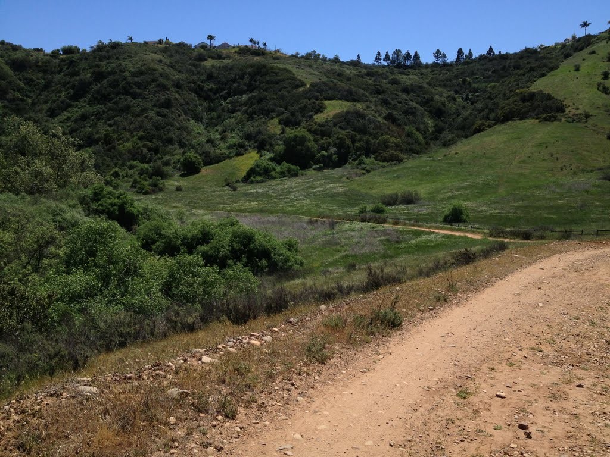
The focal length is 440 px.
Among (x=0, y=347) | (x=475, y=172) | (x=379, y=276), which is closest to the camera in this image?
(x=0, y=347)

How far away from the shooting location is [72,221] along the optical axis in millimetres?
25312

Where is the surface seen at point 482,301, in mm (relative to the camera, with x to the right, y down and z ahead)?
(4921, 2026, 12211)

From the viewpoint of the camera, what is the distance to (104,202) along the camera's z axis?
99.9 feet

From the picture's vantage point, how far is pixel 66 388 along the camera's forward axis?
21.6ft

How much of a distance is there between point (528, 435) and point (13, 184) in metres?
36.3

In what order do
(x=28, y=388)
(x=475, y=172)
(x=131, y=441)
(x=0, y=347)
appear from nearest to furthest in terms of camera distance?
1. (x=131, y=441)
2. (x=28, y=388)
3. (x=0, y=347)
4. (x=475, y=172)

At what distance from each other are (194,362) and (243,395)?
1.57 metres

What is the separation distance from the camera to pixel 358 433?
19.1 feet

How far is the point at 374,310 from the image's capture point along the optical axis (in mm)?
10562

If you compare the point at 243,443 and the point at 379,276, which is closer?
the point at 243,443

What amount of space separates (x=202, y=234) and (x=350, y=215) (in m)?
20.1

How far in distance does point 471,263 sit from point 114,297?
45.6ft

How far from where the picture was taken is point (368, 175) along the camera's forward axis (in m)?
73.0

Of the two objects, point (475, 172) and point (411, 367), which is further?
point (475, 172)

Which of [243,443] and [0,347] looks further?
[0,347]

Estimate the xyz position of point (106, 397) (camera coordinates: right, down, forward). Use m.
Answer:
(-2.84, 2.43, 6.30)

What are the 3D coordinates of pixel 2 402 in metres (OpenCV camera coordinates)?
(-4.58, 2.64, 6.67)

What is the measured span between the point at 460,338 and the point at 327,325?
9.27ft

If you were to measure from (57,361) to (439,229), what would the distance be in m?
30.0

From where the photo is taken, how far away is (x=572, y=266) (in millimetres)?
16422

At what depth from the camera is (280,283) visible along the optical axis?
70.3 feet

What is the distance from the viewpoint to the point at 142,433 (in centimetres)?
549
